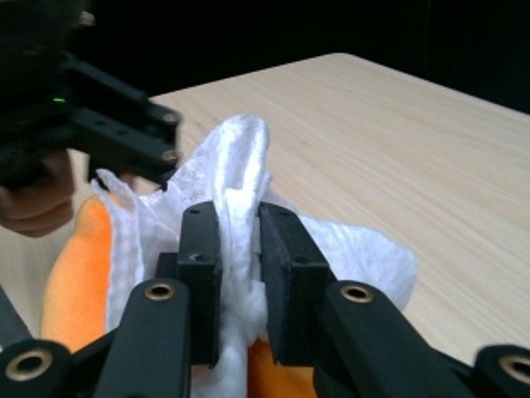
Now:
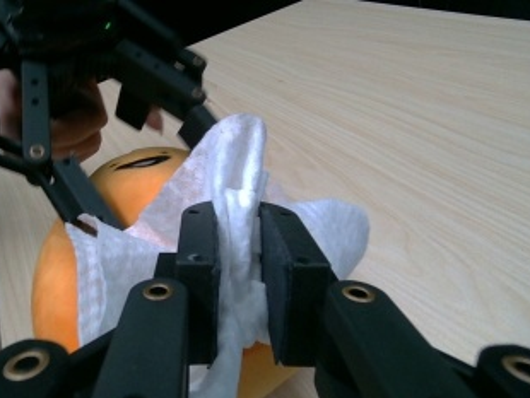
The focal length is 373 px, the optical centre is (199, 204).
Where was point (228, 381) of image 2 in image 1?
moved
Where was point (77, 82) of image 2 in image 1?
moved
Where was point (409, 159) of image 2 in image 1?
[441, 263]
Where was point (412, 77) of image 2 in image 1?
[441, 165]
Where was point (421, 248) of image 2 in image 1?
hidden
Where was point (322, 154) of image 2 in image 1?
hidden
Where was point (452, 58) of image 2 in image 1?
[479, 151]
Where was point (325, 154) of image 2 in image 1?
hidden
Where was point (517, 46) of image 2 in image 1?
out of view
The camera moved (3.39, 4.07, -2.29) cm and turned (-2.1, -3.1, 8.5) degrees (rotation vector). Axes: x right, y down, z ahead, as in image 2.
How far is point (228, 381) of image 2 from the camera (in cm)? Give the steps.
Match in image 1: it moved, so can't triangulate
Estimated depth ≈ 7.7 cm
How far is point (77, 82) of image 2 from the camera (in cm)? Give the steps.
Match in image 1: it moved, so can't triangulate
Estimated depth ≈ 19.0 cm
